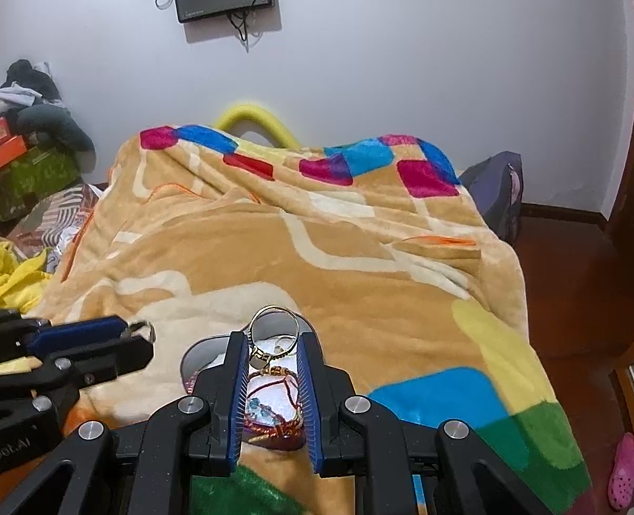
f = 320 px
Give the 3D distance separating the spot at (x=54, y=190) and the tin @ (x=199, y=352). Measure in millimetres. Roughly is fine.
1695

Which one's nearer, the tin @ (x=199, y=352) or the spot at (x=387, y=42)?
tin @ (x=199, y=352)

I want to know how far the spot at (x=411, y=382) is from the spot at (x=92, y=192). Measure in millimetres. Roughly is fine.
1073

